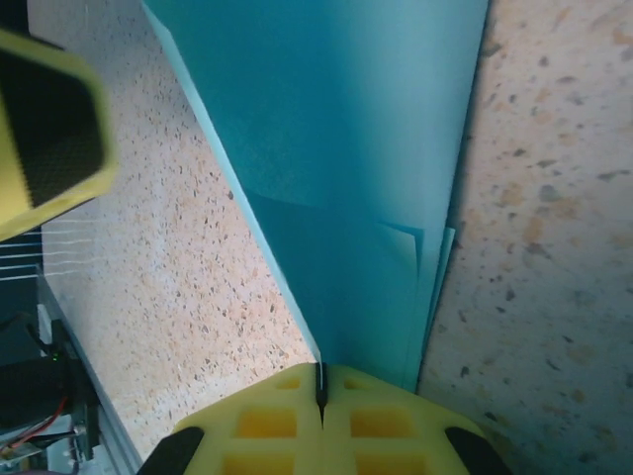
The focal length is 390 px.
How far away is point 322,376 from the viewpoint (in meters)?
0.081

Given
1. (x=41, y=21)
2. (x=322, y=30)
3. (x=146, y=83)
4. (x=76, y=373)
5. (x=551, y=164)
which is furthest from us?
(x=41, y=21)

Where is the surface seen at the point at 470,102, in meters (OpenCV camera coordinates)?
(0.029, -0.026, 0.073)

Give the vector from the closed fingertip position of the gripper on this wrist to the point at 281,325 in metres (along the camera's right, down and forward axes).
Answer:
(-0.013, -0.008, 0.031)

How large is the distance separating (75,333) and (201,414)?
43.6 cm

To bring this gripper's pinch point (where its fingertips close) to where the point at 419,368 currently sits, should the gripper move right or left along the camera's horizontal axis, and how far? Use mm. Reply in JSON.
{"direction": "right", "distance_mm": 21}

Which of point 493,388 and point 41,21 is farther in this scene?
point 41,21

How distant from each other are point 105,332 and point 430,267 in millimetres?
307

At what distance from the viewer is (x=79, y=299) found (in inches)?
15.10

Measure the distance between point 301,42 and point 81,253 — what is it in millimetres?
352

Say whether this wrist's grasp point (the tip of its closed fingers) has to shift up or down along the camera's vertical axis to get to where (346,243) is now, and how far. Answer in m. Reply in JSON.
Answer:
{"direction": "up", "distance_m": 0.034}

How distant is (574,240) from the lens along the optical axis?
61 mm

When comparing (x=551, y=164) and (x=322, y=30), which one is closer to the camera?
(x=551, y=164)

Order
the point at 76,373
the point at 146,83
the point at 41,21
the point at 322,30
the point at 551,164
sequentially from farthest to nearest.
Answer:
the point at 41,21 > the point at 76,373 > the point at 146,83 > the point at 322,30 > the point at 551,164

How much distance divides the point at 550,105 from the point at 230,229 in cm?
10.9

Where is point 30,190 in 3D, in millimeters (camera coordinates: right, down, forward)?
(-54, -10, 72)

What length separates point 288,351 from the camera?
12.2 centimetres

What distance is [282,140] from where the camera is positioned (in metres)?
0.089

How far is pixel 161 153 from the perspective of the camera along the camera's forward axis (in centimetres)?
19.0

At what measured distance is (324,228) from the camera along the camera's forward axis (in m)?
0.090

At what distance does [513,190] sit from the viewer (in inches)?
2.68

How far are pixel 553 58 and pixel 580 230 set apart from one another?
0.091 ft

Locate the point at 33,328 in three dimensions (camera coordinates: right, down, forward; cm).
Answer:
(-35.6, 10.8, 47.9)

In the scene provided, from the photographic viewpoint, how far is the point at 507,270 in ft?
0.229

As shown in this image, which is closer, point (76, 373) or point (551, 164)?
point (551, 164)

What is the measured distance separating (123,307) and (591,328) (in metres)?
0.270

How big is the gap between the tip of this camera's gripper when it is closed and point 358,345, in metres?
0.013
